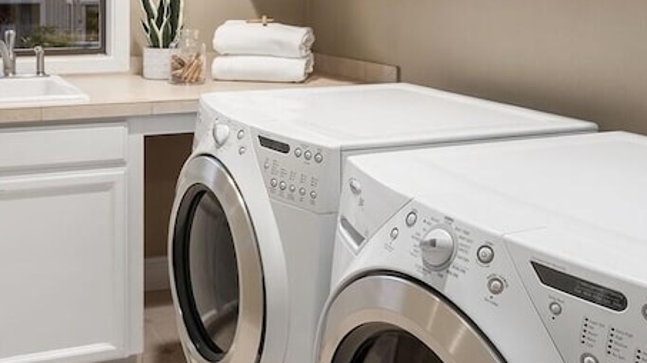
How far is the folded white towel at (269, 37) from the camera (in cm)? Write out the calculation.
Opposite edges: (212, 37), (314, 41)
Physical size ~ 37.1 cm
Size in the image = sqrt((314 - 212)**2 + (41 - 37)**2) = 102 px
Focal length ~ 850 px
Depth = focal length * physical size / size in the image = 850 * 37.1 / 102 = 309.2 cm
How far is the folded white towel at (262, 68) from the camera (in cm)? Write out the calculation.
Opposite edges: (210, 70), (312, 68)
Physical size ~ 36.8 cm
Size in the image = sqrt((312 - 210)**2 + (70 - 68)**2) = 102 px
Depth = focal length * physical size / size in the image = 850 * 36.8 / 102 = 306.7 cm
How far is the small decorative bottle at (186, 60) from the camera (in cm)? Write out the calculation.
Opposite edges: (190, 28), (187, 85)
Physical size ~ 20.2 cm
Size in the image = sqrt((190 - 187)**2 + (85 - 28)**2) = 57 px
Depth = focal length * physical size / size in the image = 850 * 20.2 / 57 = 301.2 cm
